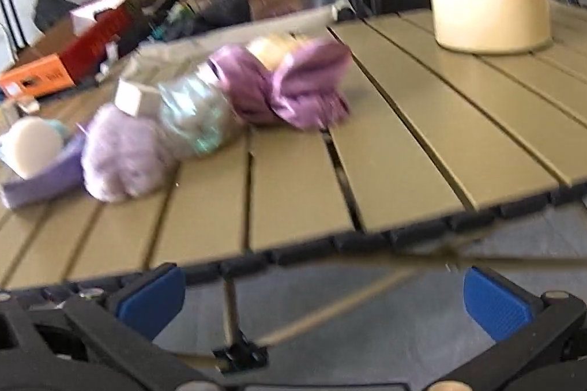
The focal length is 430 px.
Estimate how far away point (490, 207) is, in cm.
21.5
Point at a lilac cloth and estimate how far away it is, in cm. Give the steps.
Pixel: (300, 92)
Endpoints: (223, 90), (339, 82)
Span in the image = sqrt((339 - 223)**2 + (90 - 82)**2) = 116 px
Physical span ~ 9.2 cm
Distance = focal length * physical span / span in the image = 430 * 9.2 / 116 = 34.1 cm
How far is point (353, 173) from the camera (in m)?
0.27
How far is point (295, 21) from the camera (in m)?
0.72
